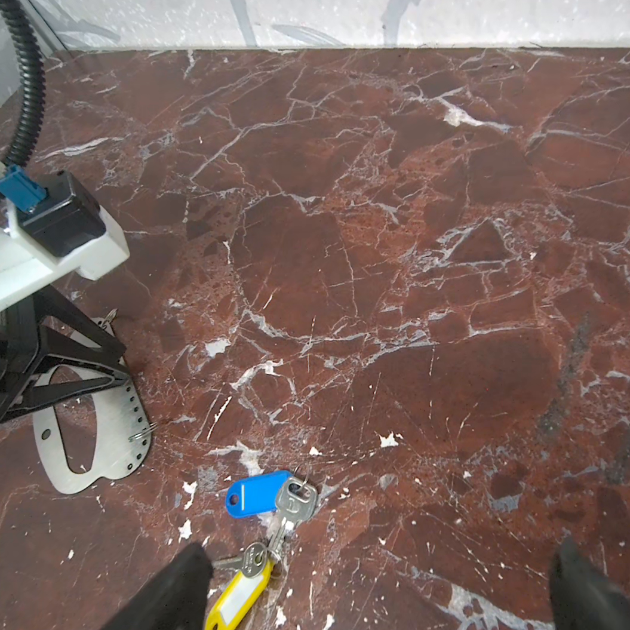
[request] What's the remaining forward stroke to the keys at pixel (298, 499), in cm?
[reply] 12.0
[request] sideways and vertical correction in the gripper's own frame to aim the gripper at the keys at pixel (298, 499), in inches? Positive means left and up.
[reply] [1.8, -4.5]
